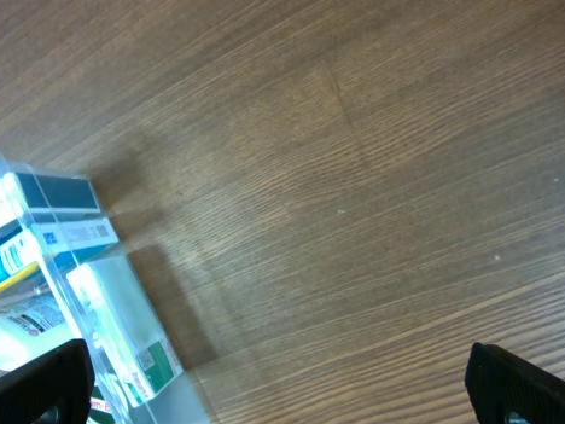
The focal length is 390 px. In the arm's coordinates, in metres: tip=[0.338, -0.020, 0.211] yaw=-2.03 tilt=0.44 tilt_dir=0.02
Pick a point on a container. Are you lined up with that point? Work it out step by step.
Container: pixel (93, 288)
Going straight down, the gripper lands at: (350, 248)
Error right in the image ≈ -0.196 m
Error up in the image ≈ -0.031 m
Image right, in the arm's axes = (cos(yaw), sin(yaw)) = (cos(-2.03), sin(-2.03)) = (-0.443, -0.896)
Image up, in the arm's axes = (-sin(yaw), cos(yaw)) = (0.896, -0.443)
Move = error right · image right + error up · image up = -0.196 · (-0.443, -0.896) + (-0.031) · (0.896, -0.443) = (0.059, 0.189) m
Goal = tip + move = (0.338, -0.020) + (0.059, 0.189) = (0.397, 0.169) m
Length of the move = √(0.059² + 0.189²) = 0.198 m
Lined up (within 0.02 m)? 0.198 ≥ 0.02, so no
